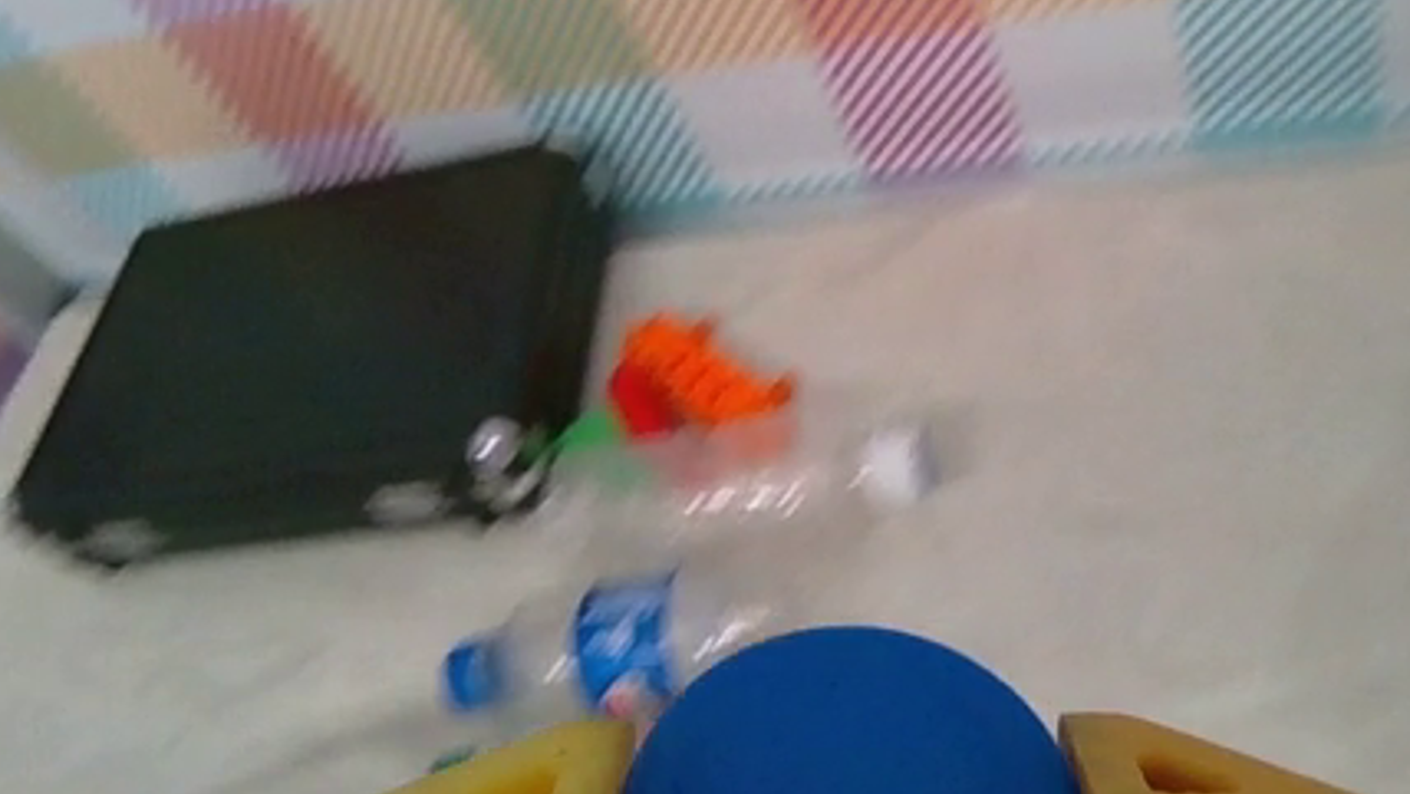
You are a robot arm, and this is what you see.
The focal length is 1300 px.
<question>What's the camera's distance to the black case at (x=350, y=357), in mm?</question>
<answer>637 mm</answer>
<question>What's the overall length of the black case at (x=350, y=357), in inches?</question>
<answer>11.5 in</answer>
